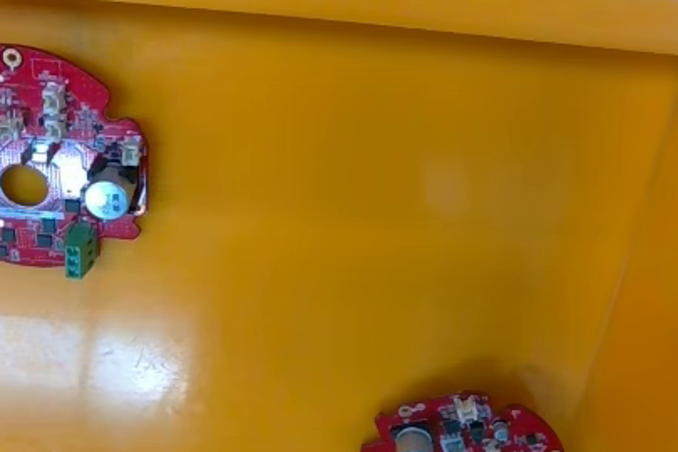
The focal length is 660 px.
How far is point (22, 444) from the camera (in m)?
0.298
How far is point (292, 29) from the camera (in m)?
0.231
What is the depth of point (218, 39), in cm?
23.2
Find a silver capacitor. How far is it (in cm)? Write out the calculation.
Position in the image: (109, 193)
Endpoints: (90, 213), (127, 176)
Apparent size = sqrt((127 - 90)**2 + (213 - 176)**2) = 52 px
Actual size ~ 1.8 cm
Distance from the camera = focal length * actual size / apparent size = 660 * 1.8 / 52 = 22.8 cm
